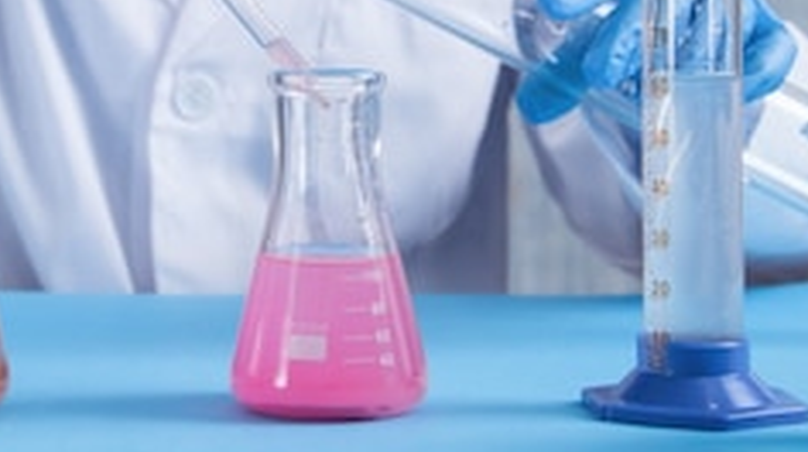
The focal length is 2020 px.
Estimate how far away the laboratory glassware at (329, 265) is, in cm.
87.9
